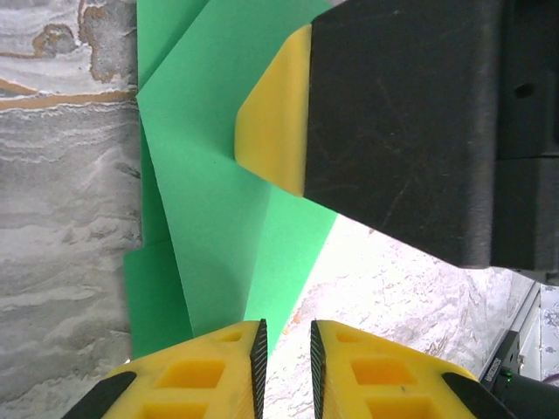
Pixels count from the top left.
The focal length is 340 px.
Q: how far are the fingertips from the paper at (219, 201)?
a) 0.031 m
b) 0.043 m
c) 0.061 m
b

